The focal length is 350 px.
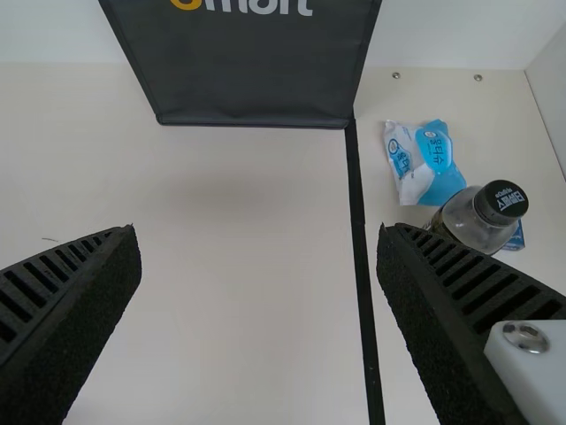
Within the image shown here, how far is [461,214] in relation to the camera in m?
0.33

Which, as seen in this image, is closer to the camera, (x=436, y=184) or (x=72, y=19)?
(x=436, y=184)

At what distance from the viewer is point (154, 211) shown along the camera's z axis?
0.47 metres

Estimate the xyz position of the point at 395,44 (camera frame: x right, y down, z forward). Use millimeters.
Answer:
(180, -269, 555)

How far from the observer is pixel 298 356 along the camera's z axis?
40.0 cm

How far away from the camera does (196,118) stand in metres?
0.52

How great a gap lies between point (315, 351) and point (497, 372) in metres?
0.37

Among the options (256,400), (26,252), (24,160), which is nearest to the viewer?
(256,400)

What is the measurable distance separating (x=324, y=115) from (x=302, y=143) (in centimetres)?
5.3

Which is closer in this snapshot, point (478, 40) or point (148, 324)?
point (148, 324)

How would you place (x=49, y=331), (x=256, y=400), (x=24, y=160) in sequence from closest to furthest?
(x=49, y=331), (x=256, y=400), (x=24, y=160)

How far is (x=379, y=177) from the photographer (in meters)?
0.50

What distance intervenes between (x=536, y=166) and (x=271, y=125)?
0.40 metres

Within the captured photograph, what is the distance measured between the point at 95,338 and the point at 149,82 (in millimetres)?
442

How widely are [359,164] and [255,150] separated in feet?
0.51

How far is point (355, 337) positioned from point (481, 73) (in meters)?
0.50

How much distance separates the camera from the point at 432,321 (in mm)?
75

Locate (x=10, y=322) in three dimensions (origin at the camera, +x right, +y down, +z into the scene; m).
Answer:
(-0.055, 0.022, 0.069)

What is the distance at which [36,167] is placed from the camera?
1.632 ft

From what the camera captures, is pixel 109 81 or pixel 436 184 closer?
pixel 436 184

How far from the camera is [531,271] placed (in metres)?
0.45

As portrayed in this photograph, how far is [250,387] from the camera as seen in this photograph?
38.6 centimetres

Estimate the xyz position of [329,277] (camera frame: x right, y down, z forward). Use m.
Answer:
(0.058, 0.082, 0.439)
